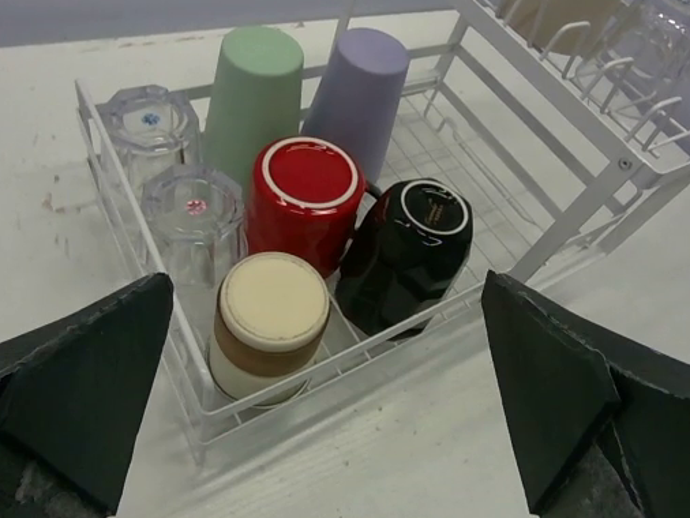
[INFO] end effector tip to the pale green tumbler near [258, 74] distance (inches): 10.3
[INFO] L/R offset from the fingertips to the lavender tumbler near [352, 111] (inches): right by 0.4
[INFO] forward reach from the jaw tips to the lavender tumbler near [352, 111] (inches): 10.6
[INFO] distance from fingertips to the red mug (inches): 9.1
